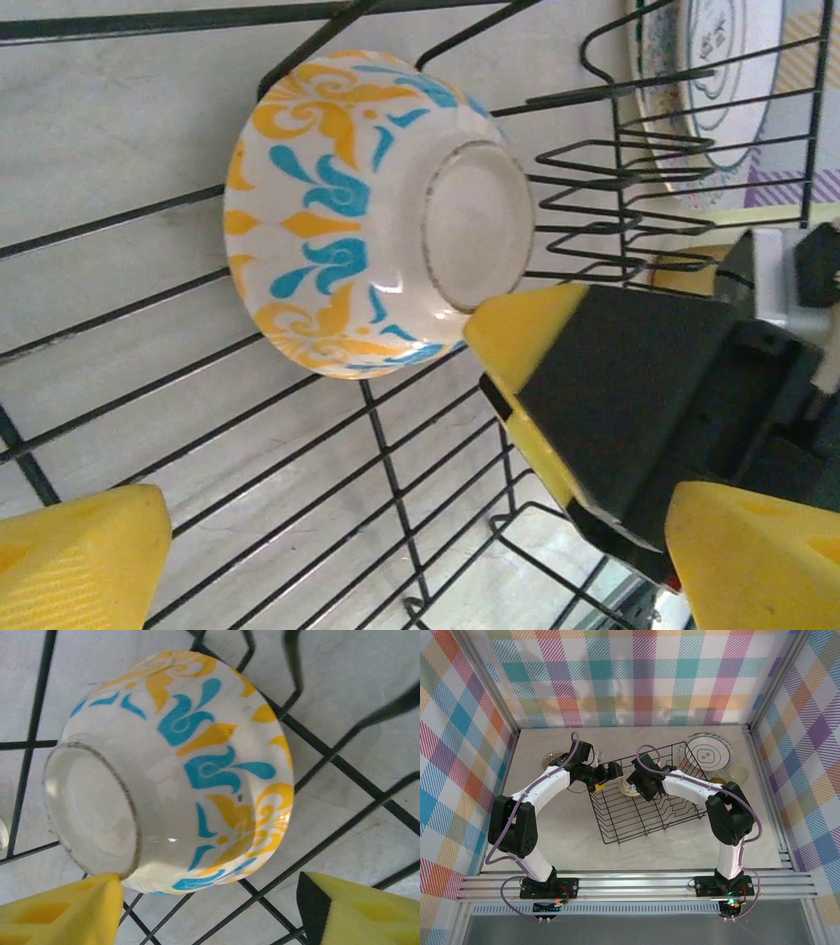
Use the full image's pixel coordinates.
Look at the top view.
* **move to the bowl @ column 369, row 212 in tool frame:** left 1.2 cm, up 3.6 cm and forward 7.0 cm
